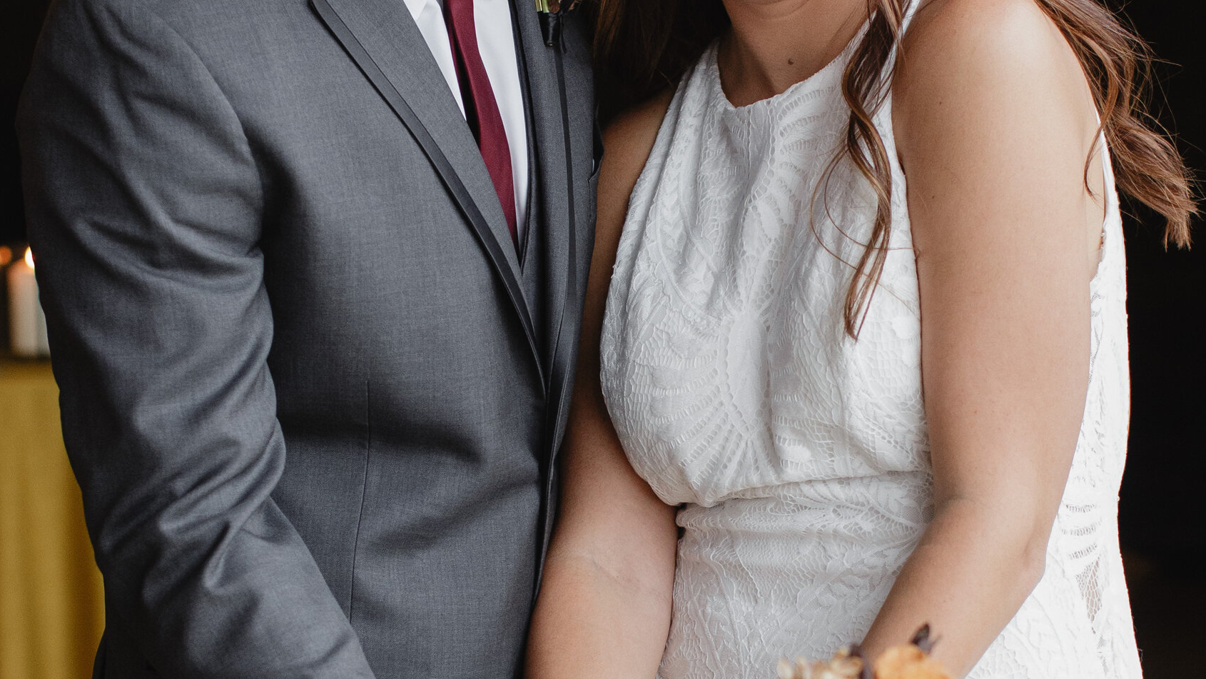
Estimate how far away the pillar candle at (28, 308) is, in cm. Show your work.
Opposite edges: (29, 246), (42, 357)
Physical span ≈ 21.9 cm
Span in pixels = √((42 - 29)² + (357 - 246)²) = 112 px
Focal length ≈ 2630 px
Distance from the camera = focal length · physical span / span in pixels = 2630 · 21.9 / 112 = 514.3 cm
